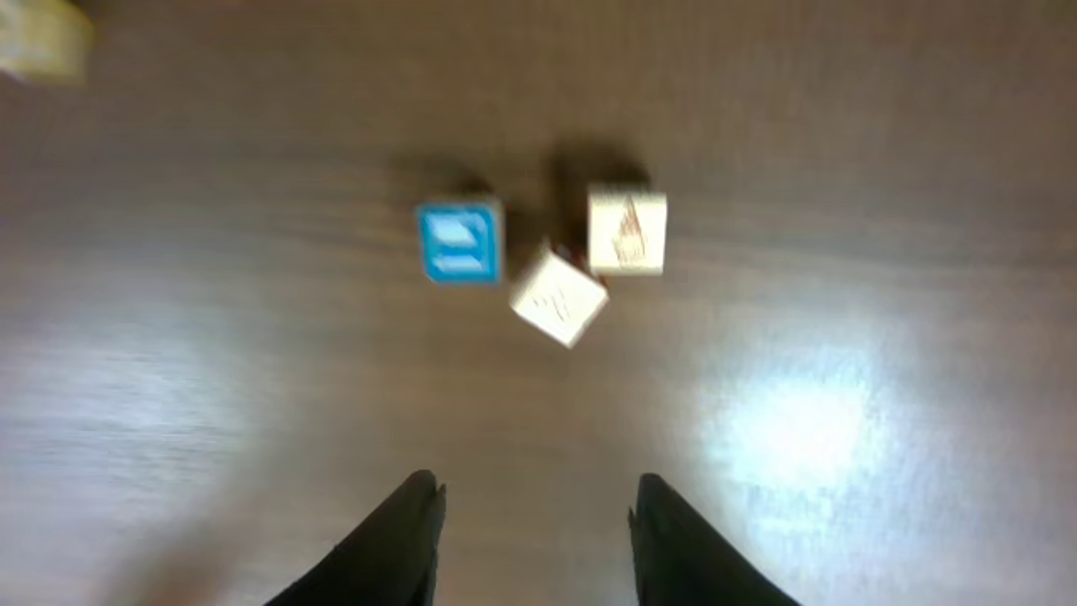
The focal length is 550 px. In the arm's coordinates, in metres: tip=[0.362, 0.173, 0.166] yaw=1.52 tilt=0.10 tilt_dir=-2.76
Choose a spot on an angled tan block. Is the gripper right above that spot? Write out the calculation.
Angled tan block: at (556, 298)
Spot straight below the gripper: (549, 268)
Gap right in the image ≈ 0.003 m
Gap up in the image ≈ -0.014 m
Image right, in the arm's axes = (cos(yaw), sin(yaw)) = (cos(1.52), sin(1.52)) = (0.051, 0.999)
Image up, in the arm's axes = (-sin(yaw), cos(yaw)) = (-0.999, 0.051)
Move = gap right · image right + gap up · image up = 0.003 · (0.051, 0.999) + (-0.014) · (-0.999, 0.051) = (0.014, 0.002) m
New position = tip + move = (0.362, 0.173) + (0.014, 0.002) = (0.376, 0.175) m
Distance to move = √(0.014² + 0.002²) = 0.014 m
Lined up (within 0.02 m)? 0.014 < 0.02, so yes
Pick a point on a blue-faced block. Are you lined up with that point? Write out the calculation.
Blue-faced block: at (458, 244)
Spot straight below the gripper: (549, 268)
Gap right in the image ≈ -0.039 m
Gap up in the image ≈ 0.010 m
Image right, in the arm's axes = (cos(yaw), sin(yaw)) = (cos(1.52), sin(1.52)) = (0.051, 0.999)
Image up, in the arm's axes = (-sin(yaw), cos(yaw)) = (-0.999, 0.051)
Move = gap right · image right + gap up · image up = -0.039 · (0.051, 0.999) + 0.010 · (-0.999, 0.051) = (-0.012, -0.038) m
New position = tip + move = (0.362, 0.173) + (-0.012, -0.038) = (0.350, 0.135) m
Distance to move = √((-0.012)² + (-0.038)²) = 0.040 m
Lined up (within 0.02 m)? 0.040 ≥ 0.02, so no
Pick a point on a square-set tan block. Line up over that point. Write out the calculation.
Square-set tan block: at (626, 231)
Spot straight below the gripper: (549, 268)
Gap right in the image ≈ 0.031 m
Gap up in the image ≈ 0.017 m
Image right, in the arm's axes = (cos(yaw), sin(yaw)) = (cos(1.52), sin(1.52)) = (0.051, 0.999)
Image up, in the arm's axes = (-sin(yaw), cos(yaw)) = (-0.999, 0.051)
Move = gap right · image right + gap up · image up = 0.031 · (0.051, 0.999) + 0.017 · (-0.999, 0.051) = (-0.015, 0.032) m
New position = tip + move = (0.362, 0.173) + (-0.015, 0.032) = (0.347, 0.205) m
Distance to move = √((-0.015)² + 0.032²) = 0.035 m
Lined up to begin with (within 0.02 m)? 0.035 ≥ 0.02, so no
